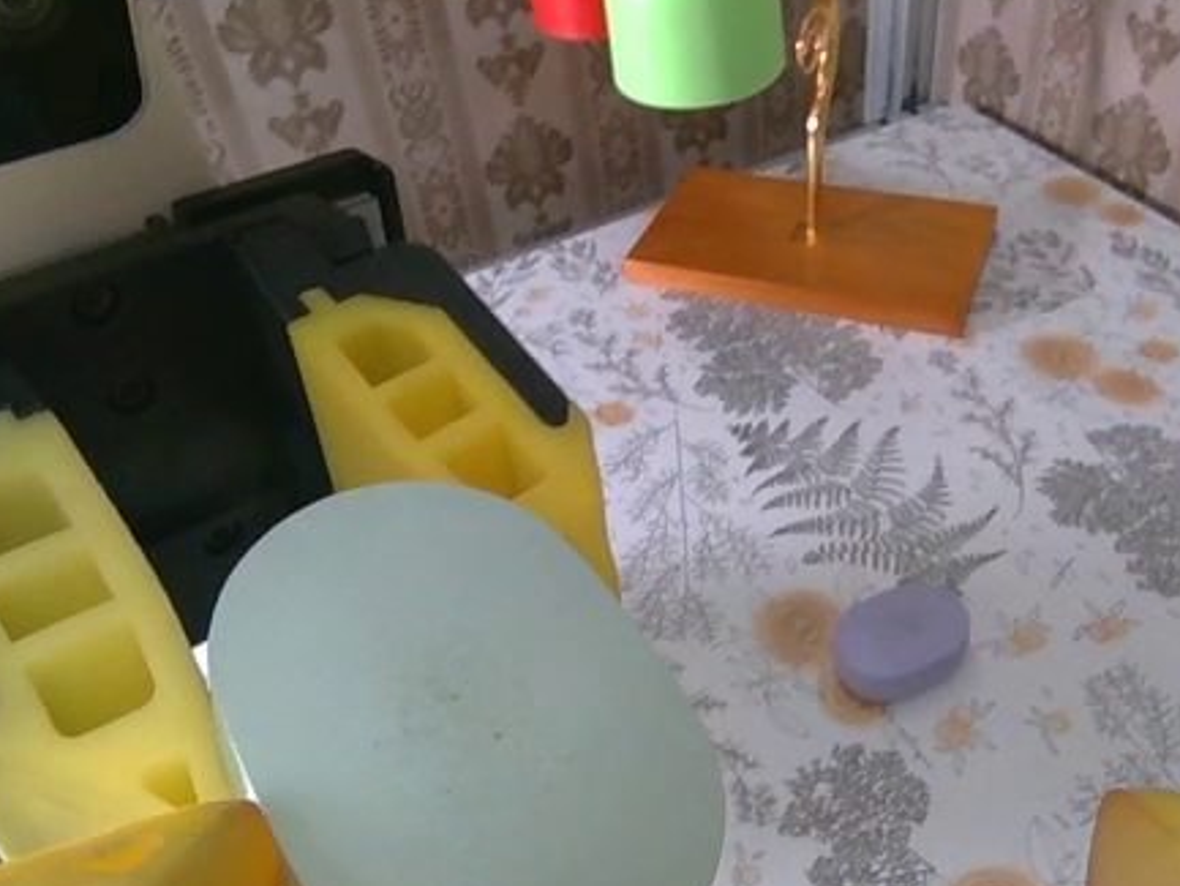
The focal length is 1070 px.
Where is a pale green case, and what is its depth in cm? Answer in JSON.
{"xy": [459, 745], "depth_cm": 9.7}
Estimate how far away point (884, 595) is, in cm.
45.6
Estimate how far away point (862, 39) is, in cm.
85.8
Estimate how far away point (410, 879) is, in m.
0.089
